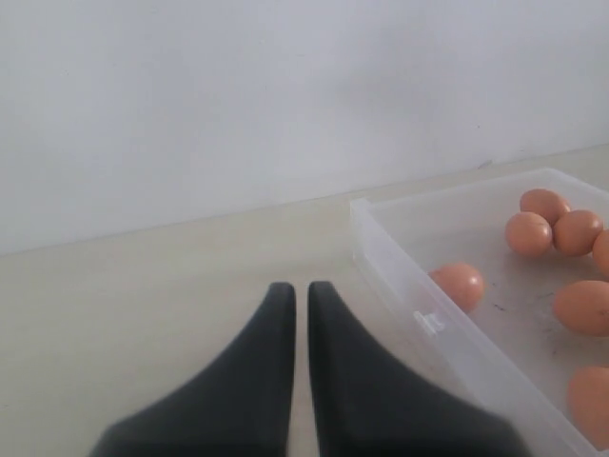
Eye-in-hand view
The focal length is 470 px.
Would the gripper still be short of the brown egg near <578, 228> after advancing 5 in in the direction it points? (yes/no)

Yes.

do i go right to grab the brown egg near <578, 228>? (yes/no)

Yes.

